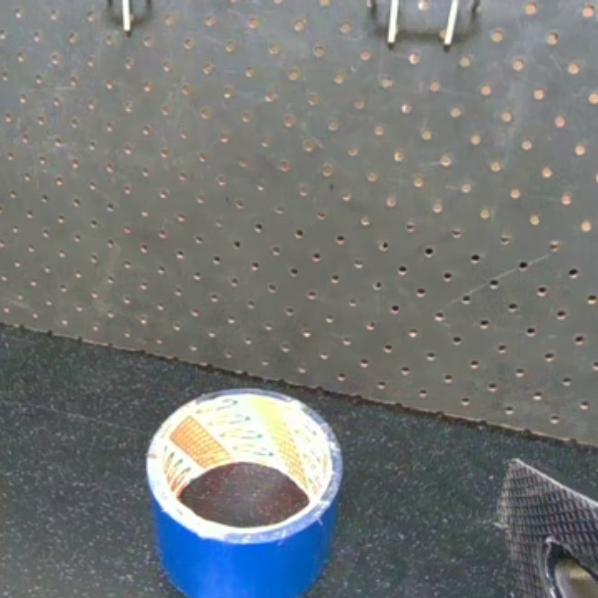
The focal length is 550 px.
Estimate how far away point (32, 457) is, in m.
0.308
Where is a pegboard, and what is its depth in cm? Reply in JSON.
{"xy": [457, 231], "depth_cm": 31.2}
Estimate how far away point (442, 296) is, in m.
0.326
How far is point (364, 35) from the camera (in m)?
0.292
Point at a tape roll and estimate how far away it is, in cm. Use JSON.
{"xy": [236, 426], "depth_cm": 27.2}
